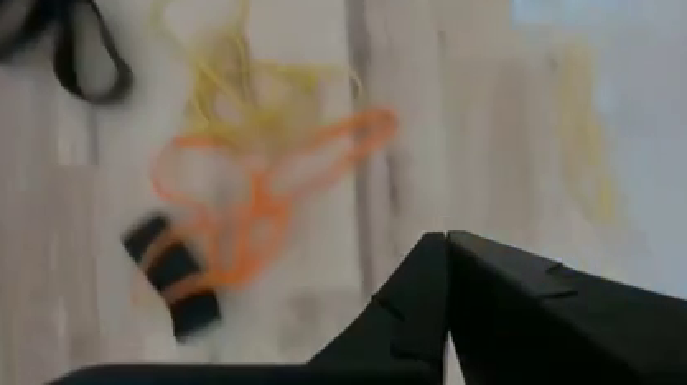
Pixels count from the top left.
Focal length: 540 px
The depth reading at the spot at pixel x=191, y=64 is 25.2 centimetres.
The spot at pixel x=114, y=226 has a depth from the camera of 25.2 centimetres.
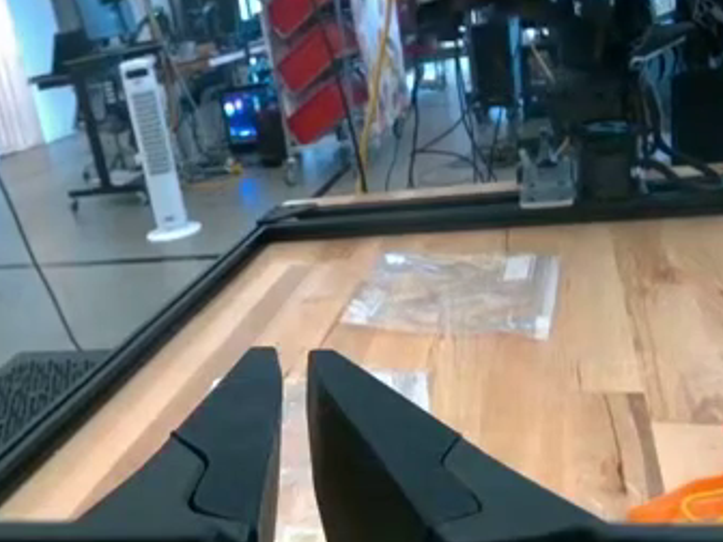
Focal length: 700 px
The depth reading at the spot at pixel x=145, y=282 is 295.6 centimetres.
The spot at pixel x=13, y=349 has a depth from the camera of 244.0 centimetres.
